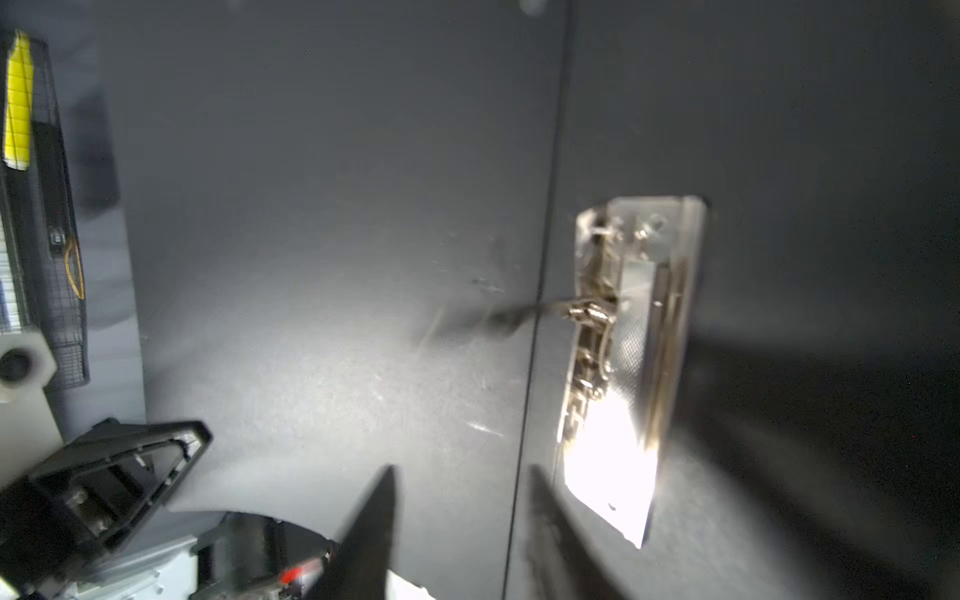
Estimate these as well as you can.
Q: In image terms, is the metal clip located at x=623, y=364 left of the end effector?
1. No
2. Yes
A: 1
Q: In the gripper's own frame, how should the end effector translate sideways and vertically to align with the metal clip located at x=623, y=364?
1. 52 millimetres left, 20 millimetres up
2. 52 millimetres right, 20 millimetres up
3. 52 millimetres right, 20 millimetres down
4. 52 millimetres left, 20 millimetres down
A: 2
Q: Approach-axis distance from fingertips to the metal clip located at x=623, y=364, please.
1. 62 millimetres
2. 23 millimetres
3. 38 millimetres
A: 2
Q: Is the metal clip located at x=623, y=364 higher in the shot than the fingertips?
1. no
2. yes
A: 2
